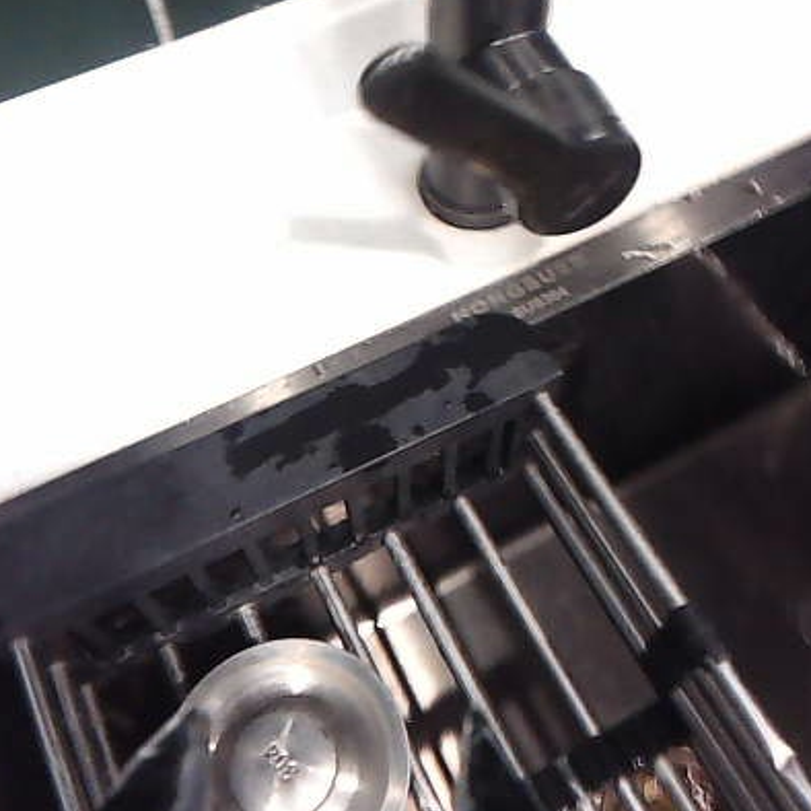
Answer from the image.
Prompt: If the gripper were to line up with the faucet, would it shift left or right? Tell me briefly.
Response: Right, no doubt.

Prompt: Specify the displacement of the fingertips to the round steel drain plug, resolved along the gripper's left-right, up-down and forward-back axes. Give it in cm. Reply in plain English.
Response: 3.8cm left, 19.1cm down and 14.9cm forward to reach the round steel drain plug.

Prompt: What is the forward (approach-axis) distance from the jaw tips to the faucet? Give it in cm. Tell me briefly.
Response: 18.4cm from the fingertips.

